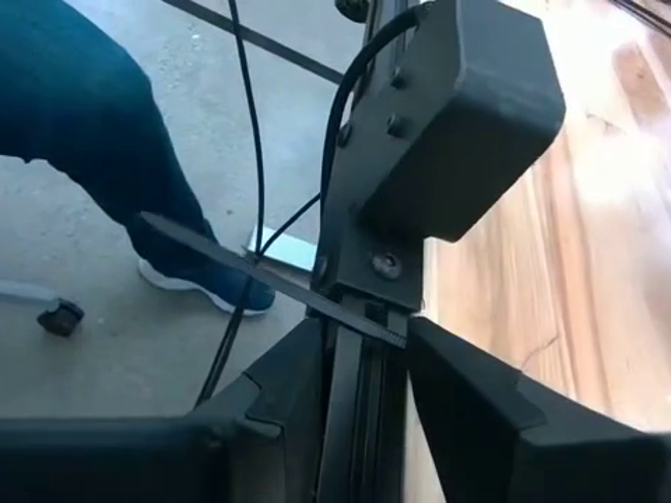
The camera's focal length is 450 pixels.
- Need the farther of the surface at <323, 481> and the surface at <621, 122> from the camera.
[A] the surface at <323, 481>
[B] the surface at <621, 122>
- [B] the surface at <621, 122>
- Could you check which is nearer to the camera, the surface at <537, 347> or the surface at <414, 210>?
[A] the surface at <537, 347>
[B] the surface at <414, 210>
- [B] the surface at <414, 210>
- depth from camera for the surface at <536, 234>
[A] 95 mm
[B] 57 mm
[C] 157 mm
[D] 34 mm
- [C] 157 mm
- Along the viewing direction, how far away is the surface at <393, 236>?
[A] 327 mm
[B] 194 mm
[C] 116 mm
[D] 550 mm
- [C] 116 mm
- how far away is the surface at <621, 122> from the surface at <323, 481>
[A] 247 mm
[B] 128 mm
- [A] 247 mm
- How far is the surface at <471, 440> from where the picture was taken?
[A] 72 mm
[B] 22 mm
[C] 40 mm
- [A] 72 mm
